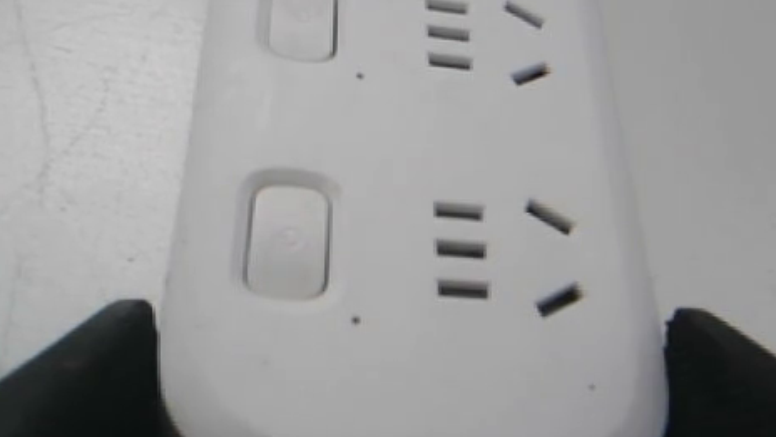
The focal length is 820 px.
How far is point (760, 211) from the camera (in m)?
0.165
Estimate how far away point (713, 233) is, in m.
0.160
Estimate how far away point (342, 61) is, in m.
0.115
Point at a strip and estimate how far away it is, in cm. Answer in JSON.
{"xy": [407, 392], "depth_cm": 9.1}
